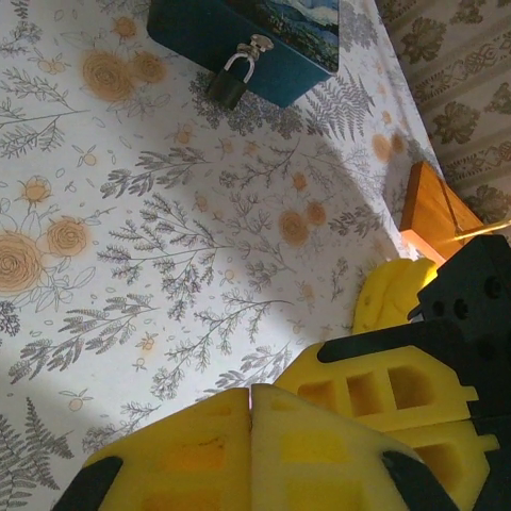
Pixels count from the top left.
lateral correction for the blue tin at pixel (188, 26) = left
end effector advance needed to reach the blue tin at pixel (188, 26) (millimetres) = 338
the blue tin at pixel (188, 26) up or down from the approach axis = up
